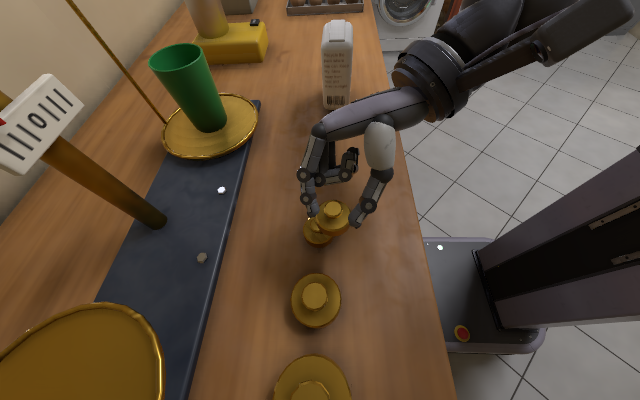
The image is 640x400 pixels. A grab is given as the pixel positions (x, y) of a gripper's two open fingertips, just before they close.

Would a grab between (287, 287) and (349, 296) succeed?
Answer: Yes

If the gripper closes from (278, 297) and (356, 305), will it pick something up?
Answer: Yes

